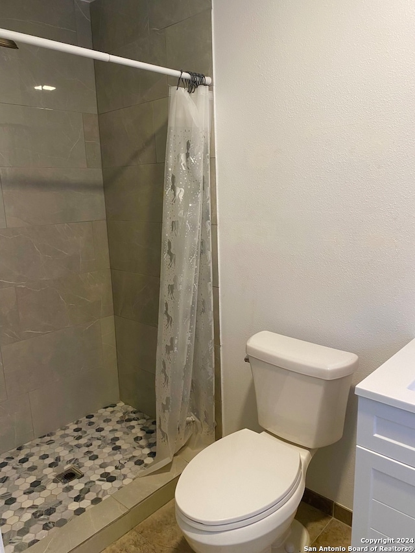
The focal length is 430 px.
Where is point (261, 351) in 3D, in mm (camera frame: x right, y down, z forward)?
(207, 287, 1638)

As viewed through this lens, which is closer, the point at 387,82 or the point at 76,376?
the point at 387,82

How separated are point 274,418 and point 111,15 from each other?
2.11 metres

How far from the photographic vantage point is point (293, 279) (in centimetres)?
174

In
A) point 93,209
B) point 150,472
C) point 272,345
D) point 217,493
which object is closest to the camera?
point 217,493

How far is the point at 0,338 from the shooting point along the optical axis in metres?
2.18

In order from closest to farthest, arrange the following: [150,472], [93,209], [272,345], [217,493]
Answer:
[217,493] < [272,345] < [150,472] < [93,209]

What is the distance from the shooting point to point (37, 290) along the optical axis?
229 centimetres

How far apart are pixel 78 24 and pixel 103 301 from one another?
1525 mm

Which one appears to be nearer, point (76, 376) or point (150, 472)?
point (150, 472)

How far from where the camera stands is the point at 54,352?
2395mm

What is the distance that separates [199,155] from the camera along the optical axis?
1.81m

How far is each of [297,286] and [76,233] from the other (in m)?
1.33

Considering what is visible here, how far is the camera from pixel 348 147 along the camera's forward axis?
4.93ft

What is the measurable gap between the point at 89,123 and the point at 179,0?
84 cm

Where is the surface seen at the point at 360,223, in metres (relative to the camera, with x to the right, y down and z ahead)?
(0.54, -0.19, 1.52)

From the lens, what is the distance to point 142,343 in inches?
98.4

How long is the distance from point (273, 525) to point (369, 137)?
1.29 m

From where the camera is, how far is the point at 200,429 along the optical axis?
7.02 feet

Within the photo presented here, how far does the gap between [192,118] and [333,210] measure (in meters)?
0.69

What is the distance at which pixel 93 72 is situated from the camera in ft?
7.79

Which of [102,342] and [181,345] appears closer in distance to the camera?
[181,345]

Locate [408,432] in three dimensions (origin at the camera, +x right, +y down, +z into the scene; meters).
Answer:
(0.49, 0.38, 1.05)
